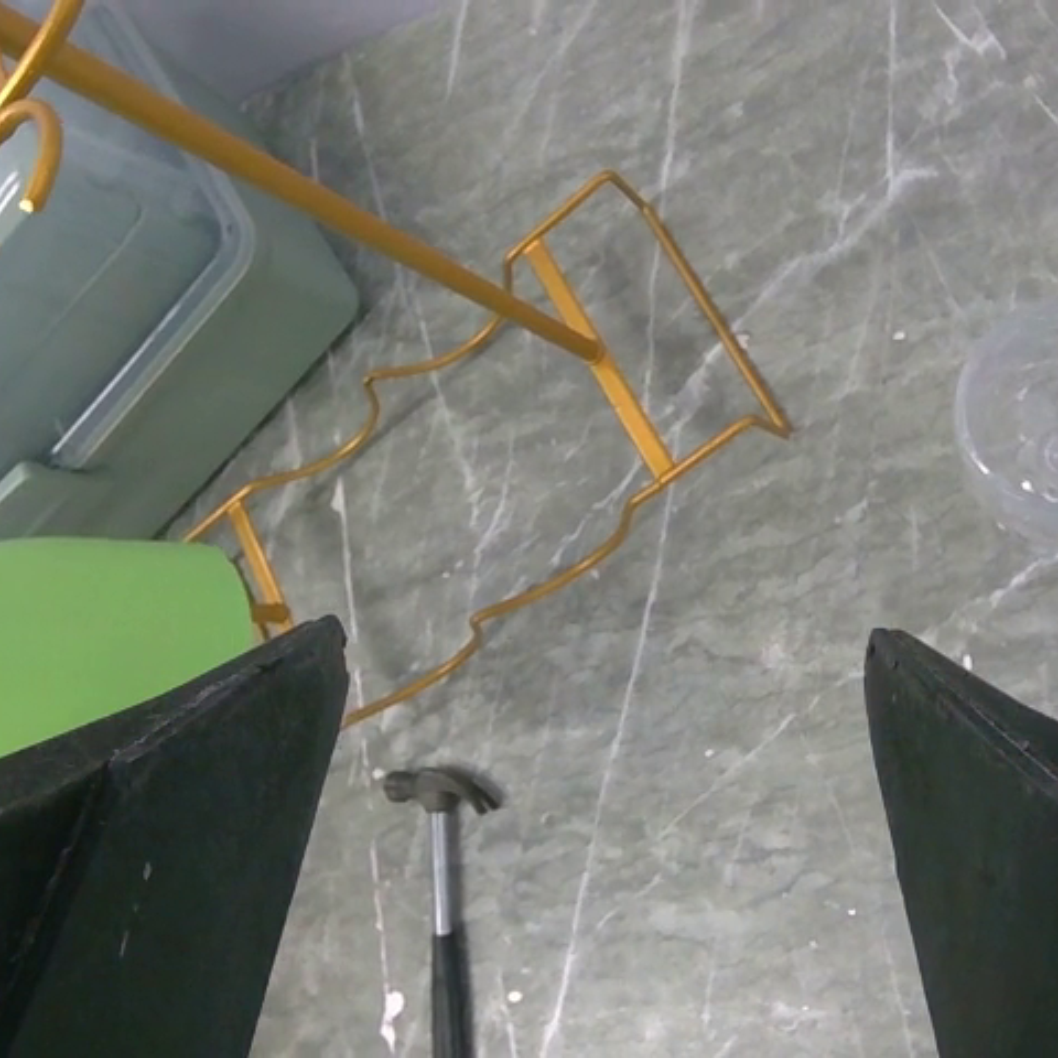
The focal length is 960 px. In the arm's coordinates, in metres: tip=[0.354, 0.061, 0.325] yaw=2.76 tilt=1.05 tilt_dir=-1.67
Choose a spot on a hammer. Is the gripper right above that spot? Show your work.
Hammer: at (441, 787)
Where the gripper would land: (931, 638)
Gap right in the picture ≈ -0.256 m
Gap up in the picture ≈ -0.080 m
Picture right, in the arm's axes = (cos(yaw), sin(yaw)) = (cos(2.76), sin(2.76)) = (-0.928, 0.372)
Picture up, in the arm's axes = (-sin(yaw), cos(yaw)) = (-0.372, -0.928)
Move = gap right * picture right + gap up * picture up = -0.256 * (-0.928, 0.372) + (-0.080) * (-0.372, -0.928) = (0.267, -0.021) m
Target = tip + move = (0.354, 0.061) + (0.267, -0.021) = (0.621, 0.040) m
Distance to move = sqrt(0.267^2 + (-0.021)^2) = 0.268 m
Lined up (within 0.02 m)? 0.268 >= 0.02, so no
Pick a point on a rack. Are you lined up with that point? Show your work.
Rack: at (12, 49)
Where the gripper would land: (931, 638)
Gap right in the picture ≈ -0.133 m
Gap up in the picture ≈ 0.127 m
Picture right, in the arm's axes = (cos(yaw), sin(yaw)) = (cos(2.76), sin(2.76)) = (-0.928, 0.372)
Picture up, in the arm's axes = (-sin(yaw), cos(yaw)) = (-0.372, -0.928)
Move = gap right * picture right + gap up * picture up = -0.133 * (-0.928, 0.372) + 0.127 * (-0.372, -0.928) = (0.076, -0.167) m
Target = tip + move = (0.354, 0.061) + (0.076, -0.167) = (0.430, -0.106) m
Distance to move = sqrt(0.076^2 + (-0.167)^2) = 0.183 m
Lined up (within 0.02 m)? 0.183 >= 0.02, so no
